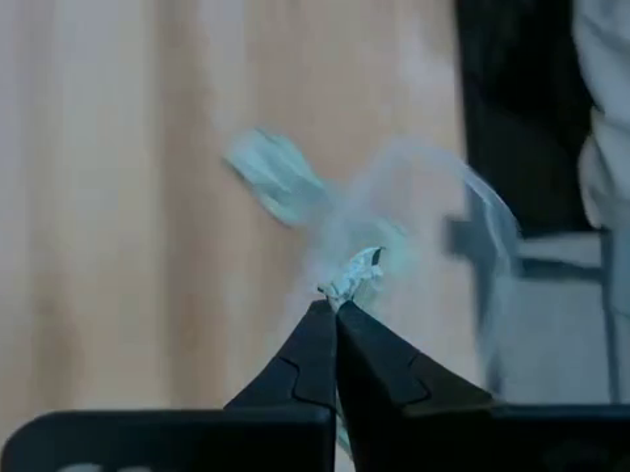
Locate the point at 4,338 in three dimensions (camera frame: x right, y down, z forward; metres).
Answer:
(-0.113, 0.037, 0.146)

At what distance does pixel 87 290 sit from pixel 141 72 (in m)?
0.093

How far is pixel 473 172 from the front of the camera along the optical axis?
26.4cm

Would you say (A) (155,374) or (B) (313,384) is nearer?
(B) (313,384)

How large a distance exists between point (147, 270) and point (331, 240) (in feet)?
0.291

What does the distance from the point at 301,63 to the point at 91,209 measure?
122 mm

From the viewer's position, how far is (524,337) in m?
0.274

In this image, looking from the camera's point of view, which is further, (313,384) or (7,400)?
(7,400)

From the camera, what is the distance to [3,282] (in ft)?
0.483

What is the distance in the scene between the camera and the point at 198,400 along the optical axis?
0.583 ft

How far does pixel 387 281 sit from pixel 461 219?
0.212 feet

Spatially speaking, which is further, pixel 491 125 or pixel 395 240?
pixel 491 125

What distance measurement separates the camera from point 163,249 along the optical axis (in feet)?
0.575

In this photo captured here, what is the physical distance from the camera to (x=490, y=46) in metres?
0.273

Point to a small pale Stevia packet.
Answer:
(355,272)

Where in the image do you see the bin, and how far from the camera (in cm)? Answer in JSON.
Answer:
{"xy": [431, 216], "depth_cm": 24.6}

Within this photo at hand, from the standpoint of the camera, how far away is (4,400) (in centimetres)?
14.5

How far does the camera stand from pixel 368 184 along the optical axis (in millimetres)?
227

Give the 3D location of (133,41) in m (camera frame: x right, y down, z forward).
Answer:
(-0.077, -0.083, 0.175)
